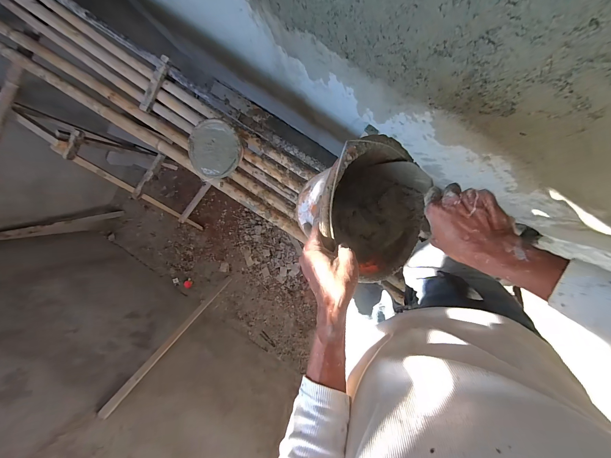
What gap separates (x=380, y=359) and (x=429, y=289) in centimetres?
22.5

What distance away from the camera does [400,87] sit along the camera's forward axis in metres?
0.873

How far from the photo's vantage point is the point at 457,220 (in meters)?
0.386

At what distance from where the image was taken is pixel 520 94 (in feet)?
1.925

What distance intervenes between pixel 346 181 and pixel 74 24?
206.1 centimetres

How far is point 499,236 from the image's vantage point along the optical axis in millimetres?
357

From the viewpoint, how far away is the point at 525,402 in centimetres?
27.0

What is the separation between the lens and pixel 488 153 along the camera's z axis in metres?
0.913

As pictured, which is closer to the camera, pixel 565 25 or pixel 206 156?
pixel 565 25

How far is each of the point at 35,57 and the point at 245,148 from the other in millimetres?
1460

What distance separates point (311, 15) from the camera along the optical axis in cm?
82.9

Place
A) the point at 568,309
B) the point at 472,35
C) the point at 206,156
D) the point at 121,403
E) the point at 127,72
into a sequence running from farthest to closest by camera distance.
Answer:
the point at 121,403, the point at 127,72, the point at 206,156, the point at 472,35, the point at 568,309

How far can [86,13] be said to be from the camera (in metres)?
1.549

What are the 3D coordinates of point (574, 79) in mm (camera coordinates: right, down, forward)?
(475, -264, 484)

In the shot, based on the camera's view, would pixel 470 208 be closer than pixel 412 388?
No

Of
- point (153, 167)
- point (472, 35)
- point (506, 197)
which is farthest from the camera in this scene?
point (153, 167)

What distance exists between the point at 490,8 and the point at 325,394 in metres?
0.650

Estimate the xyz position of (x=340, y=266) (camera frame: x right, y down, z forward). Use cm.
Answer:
(4.9, 5.3, 39.0)

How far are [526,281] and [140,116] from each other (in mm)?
1815

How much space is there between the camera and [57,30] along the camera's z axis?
161.9cm

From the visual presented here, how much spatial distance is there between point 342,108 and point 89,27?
1538mm

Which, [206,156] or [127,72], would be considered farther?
[127,72]

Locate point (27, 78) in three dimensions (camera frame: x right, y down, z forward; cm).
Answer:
(-190.0, -103.1, 188.2)
